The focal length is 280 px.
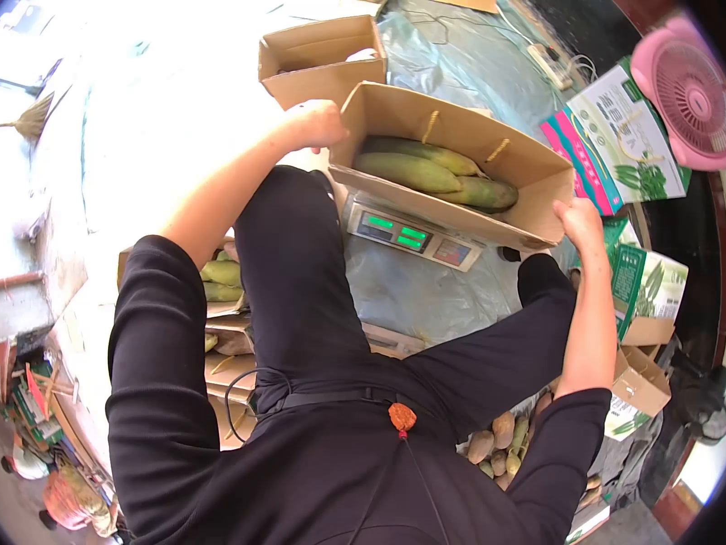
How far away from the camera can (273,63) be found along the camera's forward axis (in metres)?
0.481

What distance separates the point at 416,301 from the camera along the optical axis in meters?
0.726

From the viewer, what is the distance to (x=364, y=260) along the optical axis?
0.718m

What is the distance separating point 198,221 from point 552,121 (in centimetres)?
90.6

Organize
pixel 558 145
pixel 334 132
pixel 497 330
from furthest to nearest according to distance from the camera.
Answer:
1. pixel 558 145
2. pixel 497 330
3. pixel 334 132

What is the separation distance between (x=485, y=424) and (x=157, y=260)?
0.506m

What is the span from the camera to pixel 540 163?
371 mm

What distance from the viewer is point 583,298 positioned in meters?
0.271

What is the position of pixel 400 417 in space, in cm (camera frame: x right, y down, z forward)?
(4.4, 16.1, 27.9)

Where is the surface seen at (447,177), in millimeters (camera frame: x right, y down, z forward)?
(149, -165, 452)

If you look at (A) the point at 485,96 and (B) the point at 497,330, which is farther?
(A) the point at 485,96

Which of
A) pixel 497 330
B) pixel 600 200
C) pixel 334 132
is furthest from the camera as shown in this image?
pixel 600 200

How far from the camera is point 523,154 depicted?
1.226 feet

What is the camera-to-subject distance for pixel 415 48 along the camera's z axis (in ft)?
2.102

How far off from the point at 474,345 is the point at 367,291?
0.360 metres

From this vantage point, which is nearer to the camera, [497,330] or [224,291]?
[497,330]

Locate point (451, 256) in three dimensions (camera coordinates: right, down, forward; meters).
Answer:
(0.223, -0.040, 0.679)

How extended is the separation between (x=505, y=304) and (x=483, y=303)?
0.078 metres

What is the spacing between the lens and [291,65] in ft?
1.671

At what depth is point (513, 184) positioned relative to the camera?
0.503m

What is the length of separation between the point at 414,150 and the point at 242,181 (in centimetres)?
35.6

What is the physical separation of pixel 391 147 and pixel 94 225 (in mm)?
1182
